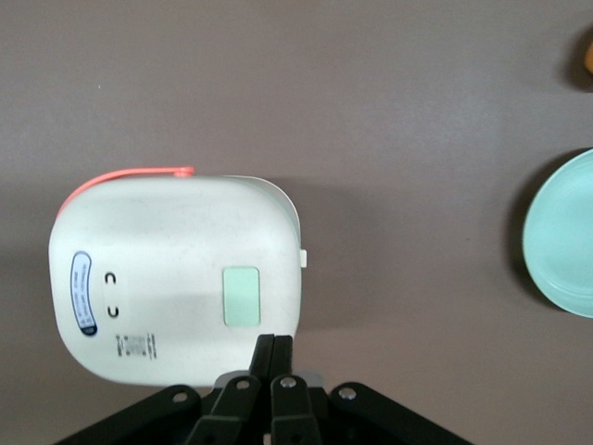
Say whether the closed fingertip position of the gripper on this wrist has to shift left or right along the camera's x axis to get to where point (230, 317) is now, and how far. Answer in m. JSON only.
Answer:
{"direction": "left", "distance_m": 0.040}

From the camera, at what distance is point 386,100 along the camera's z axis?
1.311ft

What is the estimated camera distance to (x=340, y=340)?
0.45 m

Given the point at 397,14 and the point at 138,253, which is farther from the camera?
the point at 397,14

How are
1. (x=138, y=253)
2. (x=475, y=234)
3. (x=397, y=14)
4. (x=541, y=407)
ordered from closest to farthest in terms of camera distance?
(x=138, y=253), (x=397, y=14), (x=475, y=234), (x=541, y=407)

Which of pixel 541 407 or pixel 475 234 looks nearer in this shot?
pixel 475 234

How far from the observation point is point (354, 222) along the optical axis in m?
0.42

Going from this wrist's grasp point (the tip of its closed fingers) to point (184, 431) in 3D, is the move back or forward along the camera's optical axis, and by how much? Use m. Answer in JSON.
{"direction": "back", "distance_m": 0.076}

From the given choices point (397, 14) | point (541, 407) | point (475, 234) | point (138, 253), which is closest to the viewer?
point (138, 253)

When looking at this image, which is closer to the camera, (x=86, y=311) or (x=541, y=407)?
(x=86, y=311)

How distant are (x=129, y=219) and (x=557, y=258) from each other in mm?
451

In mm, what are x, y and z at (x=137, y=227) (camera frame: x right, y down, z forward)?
(-113, 3, 246)

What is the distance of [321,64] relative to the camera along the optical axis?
1.298 feet

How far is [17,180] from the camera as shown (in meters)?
0.43

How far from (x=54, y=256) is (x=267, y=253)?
0.497ft

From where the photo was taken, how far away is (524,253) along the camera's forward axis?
39.8cm

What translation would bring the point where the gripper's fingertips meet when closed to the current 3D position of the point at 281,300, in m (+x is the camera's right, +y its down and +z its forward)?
(-0.004, 0.003, 0.104)

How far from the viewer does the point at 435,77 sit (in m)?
0.39

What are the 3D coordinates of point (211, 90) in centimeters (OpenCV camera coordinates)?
(-10.1, -15.1, 40.4)

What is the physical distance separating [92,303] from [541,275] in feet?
1.49

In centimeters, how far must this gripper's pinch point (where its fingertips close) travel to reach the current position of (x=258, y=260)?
10.1

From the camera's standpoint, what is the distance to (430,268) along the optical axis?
0.43 m

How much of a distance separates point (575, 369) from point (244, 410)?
514 millimetres

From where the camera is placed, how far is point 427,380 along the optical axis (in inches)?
17.72

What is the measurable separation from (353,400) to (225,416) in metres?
0.04

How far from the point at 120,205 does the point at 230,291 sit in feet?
0.32

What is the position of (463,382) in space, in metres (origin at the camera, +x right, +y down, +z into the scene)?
(0.207, 0.202, 0.449)
